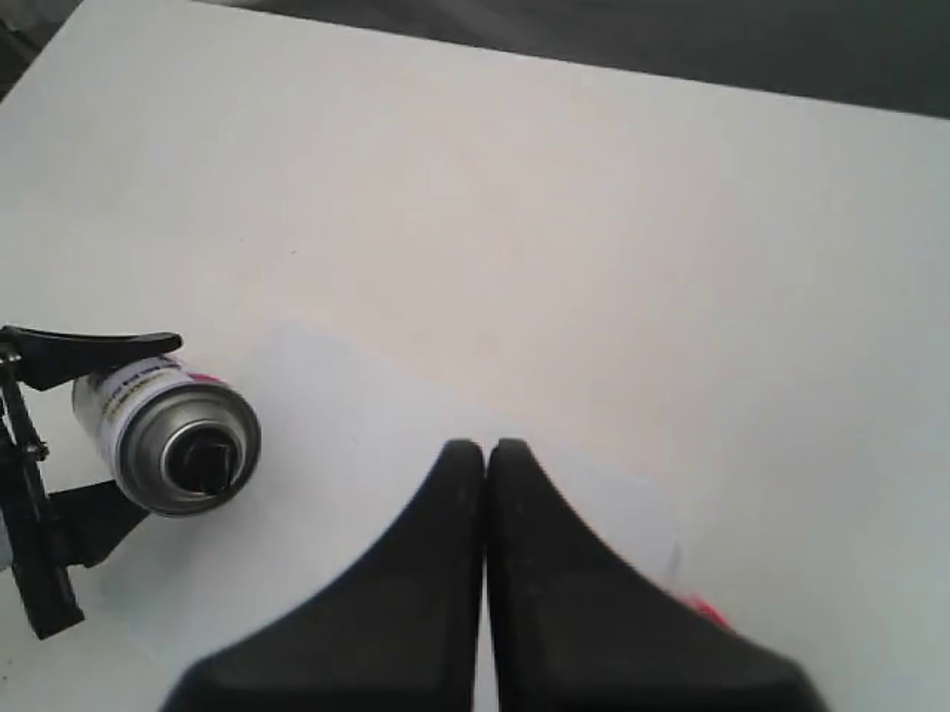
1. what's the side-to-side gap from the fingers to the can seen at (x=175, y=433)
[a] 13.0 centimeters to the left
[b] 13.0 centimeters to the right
a
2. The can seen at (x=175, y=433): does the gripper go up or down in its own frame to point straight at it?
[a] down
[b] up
a
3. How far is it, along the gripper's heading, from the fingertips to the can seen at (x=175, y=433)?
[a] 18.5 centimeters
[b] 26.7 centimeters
a
